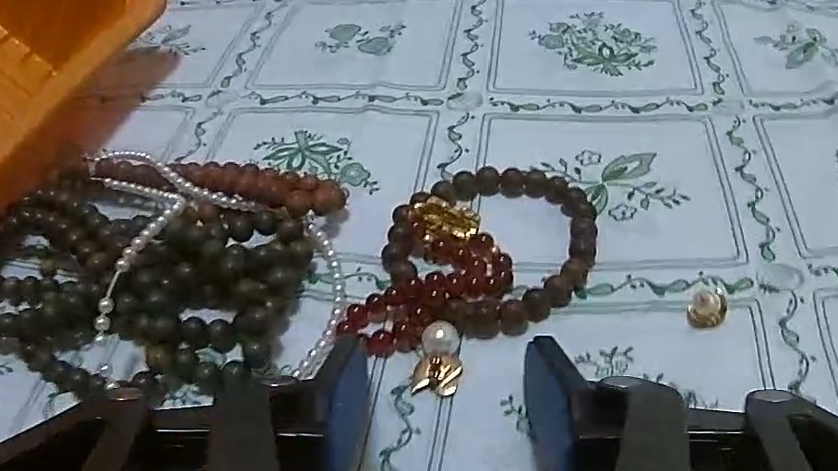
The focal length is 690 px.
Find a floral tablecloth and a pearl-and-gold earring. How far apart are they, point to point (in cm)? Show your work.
Floral tablecloth: at (723, 66), depth ≈ 25.5 cm
Pearl-and-gold earring: at (438, 357), depth ≈ 17.0 cm
Difference in the image plane ≈ 14.5 cm
Depth difference = 25.5 - 17.0 = 8.5 cm
Straight-line distance = √(difference in the image plane² + depth difference²) = √(14.5² + 8.5²) = 16.8 cm
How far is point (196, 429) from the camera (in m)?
0.08
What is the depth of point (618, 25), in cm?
28.3
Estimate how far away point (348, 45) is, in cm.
28.9
